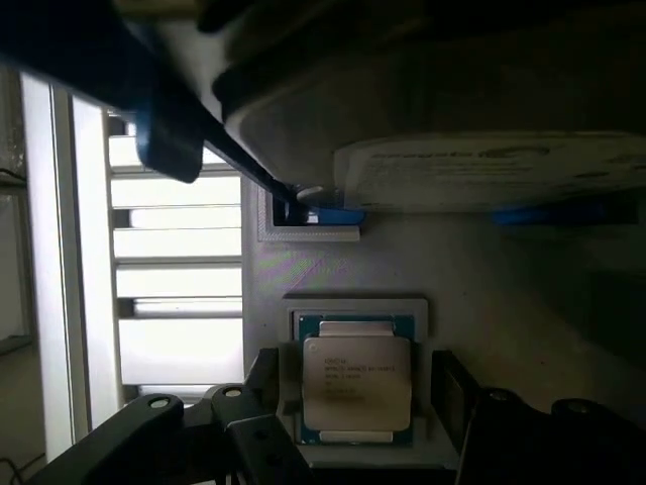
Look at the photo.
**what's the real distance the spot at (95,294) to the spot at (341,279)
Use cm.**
That's roughly 11.2 cm.

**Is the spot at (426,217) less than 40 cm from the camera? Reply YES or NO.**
YES

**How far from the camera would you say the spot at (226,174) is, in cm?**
That's 17.1 cm.

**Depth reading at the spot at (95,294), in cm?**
Estimated at 17.8 cm.

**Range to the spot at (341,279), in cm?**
Somewhere near 16.4 cm.

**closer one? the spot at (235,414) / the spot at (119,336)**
It looks like the spot at (235,414) is nearer.

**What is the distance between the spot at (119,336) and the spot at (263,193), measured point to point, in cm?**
~10.8 cm

